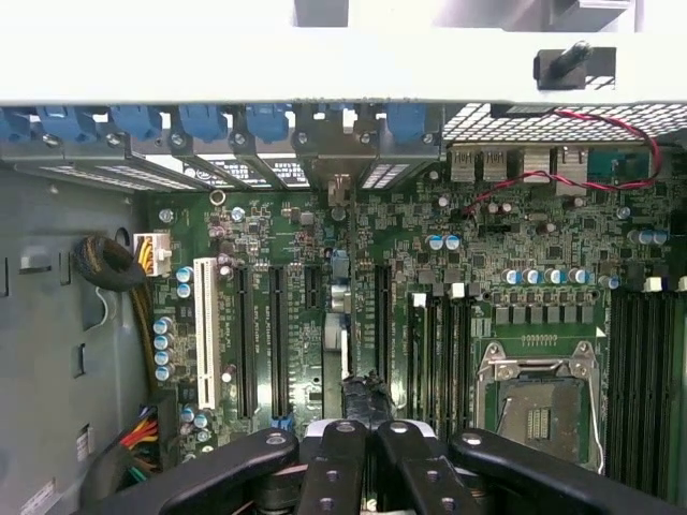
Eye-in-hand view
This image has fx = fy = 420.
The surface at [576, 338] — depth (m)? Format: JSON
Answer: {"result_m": 0.255}
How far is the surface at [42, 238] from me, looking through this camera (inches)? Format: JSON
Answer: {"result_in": 6.5}
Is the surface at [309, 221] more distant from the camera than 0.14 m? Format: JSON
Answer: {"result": true}
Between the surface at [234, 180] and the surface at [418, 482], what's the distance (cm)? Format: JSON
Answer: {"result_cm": 17.1}
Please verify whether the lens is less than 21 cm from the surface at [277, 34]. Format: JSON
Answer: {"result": true}
